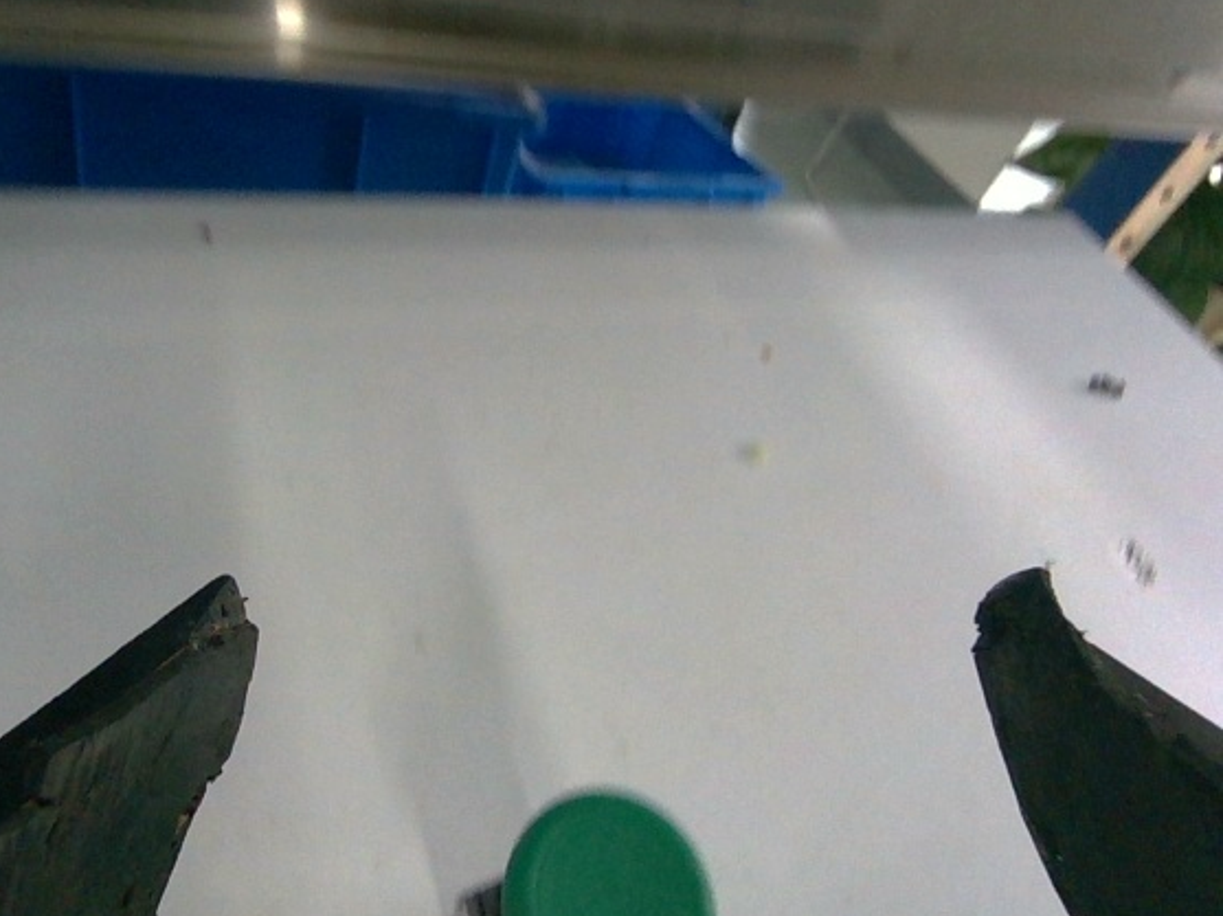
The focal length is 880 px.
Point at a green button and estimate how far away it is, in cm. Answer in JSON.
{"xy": [609, 868], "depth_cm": 16.3}
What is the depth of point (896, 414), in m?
0.398
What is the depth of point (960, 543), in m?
0.348
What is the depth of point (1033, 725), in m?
0.089
